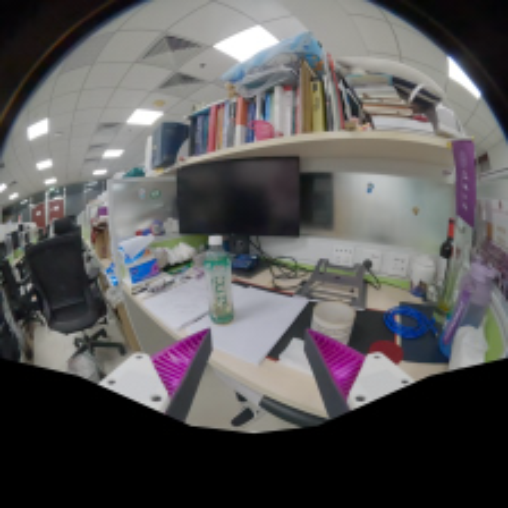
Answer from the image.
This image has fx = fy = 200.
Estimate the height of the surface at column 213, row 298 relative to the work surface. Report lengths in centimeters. The surface at column 213, row 298 is 7.8cm above the work surface.
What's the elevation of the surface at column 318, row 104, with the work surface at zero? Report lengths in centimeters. Relative to the work surface, the height of the surface at column 318, row 104 is 61.3cm.
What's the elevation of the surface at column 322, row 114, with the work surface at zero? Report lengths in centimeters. The surface at column 322, row 114 is 57.4cm above the work surface.
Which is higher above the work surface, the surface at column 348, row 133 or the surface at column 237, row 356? Of the surface at column 348, row 133 and the surface at column 237, row 356, the surface at column 348, row 133 is higher.
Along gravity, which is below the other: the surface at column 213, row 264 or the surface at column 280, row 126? Of the surface at column 213, row 264 and the surface at column 280, row 126, the surface at column 213, row 264 is lower.
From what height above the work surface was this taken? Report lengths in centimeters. The camera is 29.1cm above the work surface.
